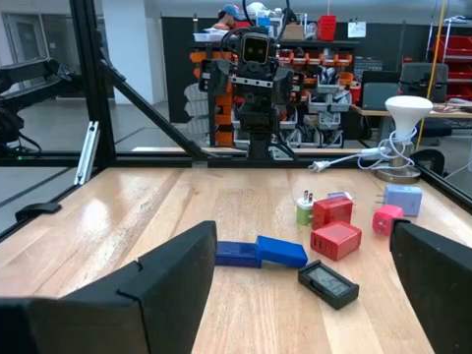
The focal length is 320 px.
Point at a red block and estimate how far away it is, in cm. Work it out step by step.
Location: (334, 240)
Opposite edges: (318, 230), (355, 248)
Size in the image = sqrt((355 - 318)^2 + (248 - 230)^2) = 41 px
Actual size: about 5.6 cm
Depth = focal length * actual size / size in the image = 320 * 5.6 / 41 = 43.7 cm
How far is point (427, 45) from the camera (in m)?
4.367
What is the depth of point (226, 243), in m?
0.410
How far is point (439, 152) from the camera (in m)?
0.776
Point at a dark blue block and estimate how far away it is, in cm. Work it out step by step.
Location: (284, 252)
Opposite edges: (258, 247), (307, 258)
Size in the image = sqrt((307 - 258)^2 + (258 - 247)^2) = 50 px
Actual size: about 6.1 cm
Depth = focal length * actual size / size in the image = 320 * 6.1 / 50 = 39.0 cm
